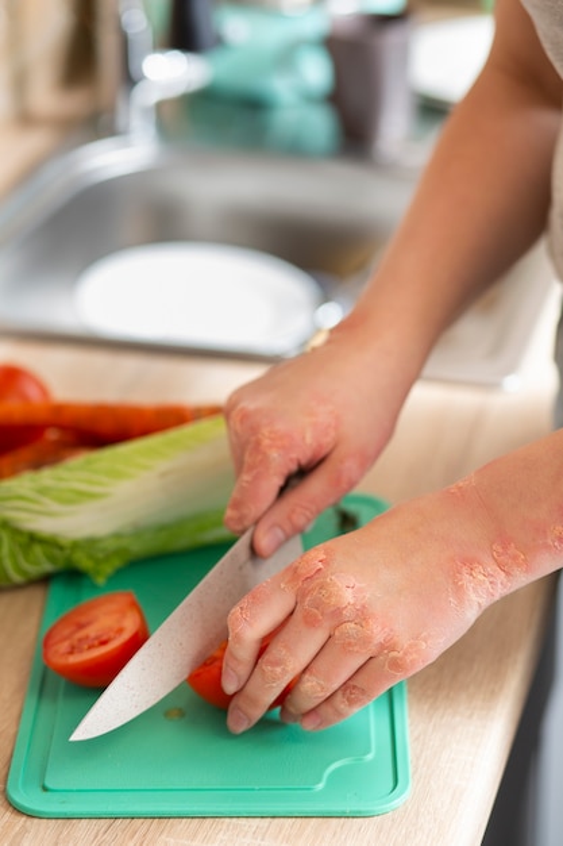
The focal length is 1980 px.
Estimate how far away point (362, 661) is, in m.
1.09
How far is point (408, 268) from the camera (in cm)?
129.4
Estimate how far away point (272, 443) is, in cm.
120.2
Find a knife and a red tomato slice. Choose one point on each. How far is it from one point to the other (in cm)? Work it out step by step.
Knife: at (185, 637), depth ≈ 114.3 cm
Red tomato slice: at (213, 679), depth ≈ 115.1 cm
Gap across the image ≈ 3.0 cm
Depth gap = 115.1 - 114.3 = 0.8 cm
Distance = √(gap across the image² + depth gap²) = √(3.0² + 0.8²) = 3.1 cm
